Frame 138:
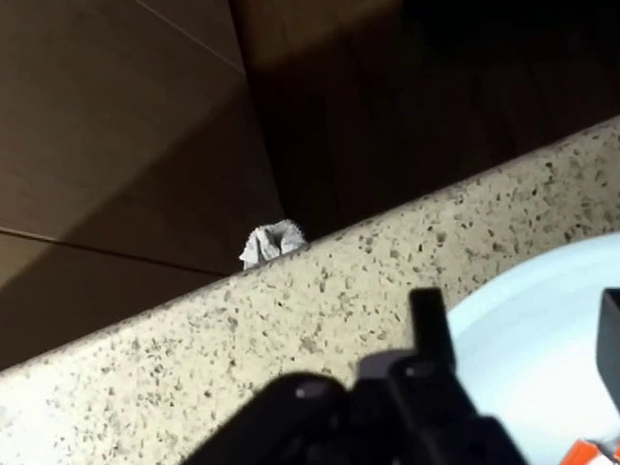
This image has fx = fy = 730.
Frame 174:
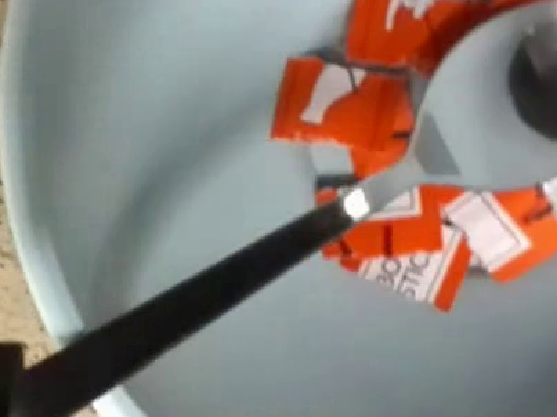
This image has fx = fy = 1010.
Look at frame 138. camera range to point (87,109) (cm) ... 88.2
